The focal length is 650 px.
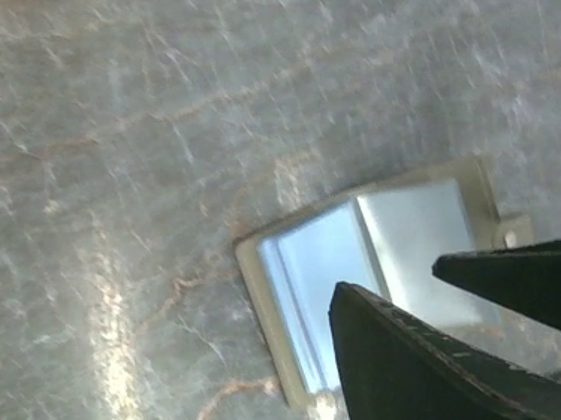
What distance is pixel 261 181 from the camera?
37.2 cm

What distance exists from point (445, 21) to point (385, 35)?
0.169ft

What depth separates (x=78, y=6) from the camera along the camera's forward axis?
1.034 feet

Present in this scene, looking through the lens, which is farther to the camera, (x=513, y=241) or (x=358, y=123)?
(x=513, y=241)

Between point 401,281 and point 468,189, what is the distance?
6.7cm

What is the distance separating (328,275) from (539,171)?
201 millimetres

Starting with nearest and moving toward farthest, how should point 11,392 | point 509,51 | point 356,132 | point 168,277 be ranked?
point 11,392
point 168,277
point 356,132
point 509,51

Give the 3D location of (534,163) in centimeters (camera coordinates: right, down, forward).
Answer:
(17.3, -3.2, 49.4)

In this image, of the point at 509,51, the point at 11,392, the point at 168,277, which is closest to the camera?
the point at 11,392

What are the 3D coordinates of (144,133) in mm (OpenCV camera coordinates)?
(-72, -40, 334)

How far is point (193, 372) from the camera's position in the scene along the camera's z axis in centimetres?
34.7

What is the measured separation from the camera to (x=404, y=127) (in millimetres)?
430

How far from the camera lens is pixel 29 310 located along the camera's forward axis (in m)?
0.30

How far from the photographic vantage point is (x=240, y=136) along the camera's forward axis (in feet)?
1.20

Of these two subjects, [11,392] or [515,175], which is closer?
[11,392]

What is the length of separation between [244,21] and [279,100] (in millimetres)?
49

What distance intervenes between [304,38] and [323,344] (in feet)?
0.58

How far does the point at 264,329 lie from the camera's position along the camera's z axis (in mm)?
369

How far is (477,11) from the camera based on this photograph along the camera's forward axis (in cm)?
46.6

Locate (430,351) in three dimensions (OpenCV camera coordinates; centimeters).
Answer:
(2.2, 2.2, 10.6)

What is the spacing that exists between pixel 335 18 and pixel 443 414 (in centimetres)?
33.6

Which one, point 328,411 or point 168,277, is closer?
point 168,277

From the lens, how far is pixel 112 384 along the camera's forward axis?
0.32m
